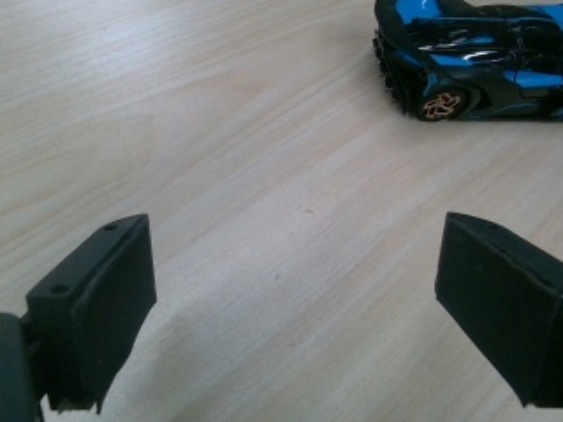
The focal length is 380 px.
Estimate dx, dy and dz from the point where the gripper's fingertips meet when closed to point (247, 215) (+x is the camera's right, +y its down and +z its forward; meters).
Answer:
(-0.017, -0.006, 0.039)

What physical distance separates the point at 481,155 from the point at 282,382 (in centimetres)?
14.3

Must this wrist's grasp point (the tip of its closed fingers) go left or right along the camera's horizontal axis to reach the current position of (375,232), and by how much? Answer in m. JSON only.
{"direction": "right", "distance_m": 0.035}

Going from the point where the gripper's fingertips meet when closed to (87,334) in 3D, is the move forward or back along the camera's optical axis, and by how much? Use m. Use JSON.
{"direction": "back", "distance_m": 0.051}

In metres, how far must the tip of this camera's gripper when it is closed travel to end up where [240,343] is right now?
0.043

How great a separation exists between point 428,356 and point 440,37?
140mm

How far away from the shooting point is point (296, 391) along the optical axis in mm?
124

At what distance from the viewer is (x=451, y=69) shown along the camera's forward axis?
17.2 cm

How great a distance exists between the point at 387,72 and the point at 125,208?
0.143 m

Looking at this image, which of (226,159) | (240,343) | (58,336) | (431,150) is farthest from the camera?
(431,150)

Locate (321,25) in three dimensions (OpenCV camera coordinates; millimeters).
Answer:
(23, -109, 225)

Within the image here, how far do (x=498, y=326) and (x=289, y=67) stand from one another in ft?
0.535

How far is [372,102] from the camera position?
0.197 meters

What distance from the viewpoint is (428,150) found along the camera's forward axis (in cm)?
18.7

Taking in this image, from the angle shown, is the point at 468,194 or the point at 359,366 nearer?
the point at 359,366

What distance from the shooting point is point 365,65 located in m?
0.212

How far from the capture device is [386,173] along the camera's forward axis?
17.5 cm

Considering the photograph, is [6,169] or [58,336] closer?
[58,336]

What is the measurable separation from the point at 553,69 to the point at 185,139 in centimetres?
17.5

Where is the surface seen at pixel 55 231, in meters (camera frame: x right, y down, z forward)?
(-0.084, 0.008, 0.137)

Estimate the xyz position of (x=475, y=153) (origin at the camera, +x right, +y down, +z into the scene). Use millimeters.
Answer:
(94, -28, 191)

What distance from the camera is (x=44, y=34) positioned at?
18.8 cm

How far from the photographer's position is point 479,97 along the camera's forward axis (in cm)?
18.3

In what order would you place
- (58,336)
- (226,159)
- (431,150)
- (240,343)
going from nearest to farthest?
(58,336) < (240,343) < (226,159) < (431,150)

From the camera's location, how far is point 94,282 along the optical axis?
67 mm

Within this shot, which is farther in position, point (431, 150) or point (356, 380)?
point (431, 150)

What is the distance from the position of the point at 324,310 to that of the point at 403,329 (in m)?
0.030
